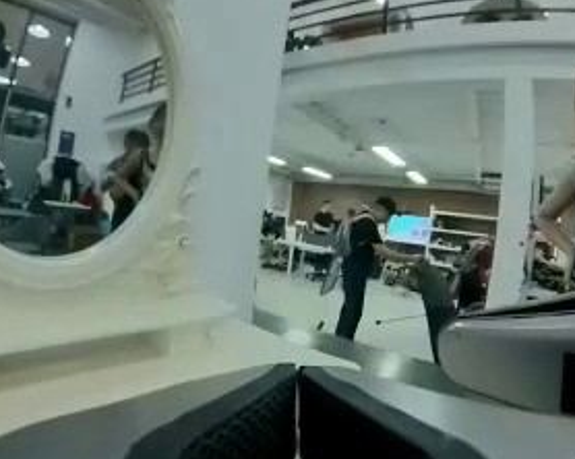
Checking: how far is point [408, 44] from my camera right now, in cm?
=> 238.2 centimetres, roughly.
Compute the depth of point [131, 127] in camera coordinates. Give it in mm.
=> That's 611 millimetres.
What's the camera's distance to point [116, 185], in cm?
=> Estimated at 60.4 centimetres.
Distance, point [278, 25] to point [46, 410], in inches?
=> roughly 46.0 inches
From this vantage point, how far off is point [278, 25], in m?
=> I'd say 0.943 metres.
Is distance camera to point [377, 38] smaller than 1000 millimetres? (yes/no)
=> No.
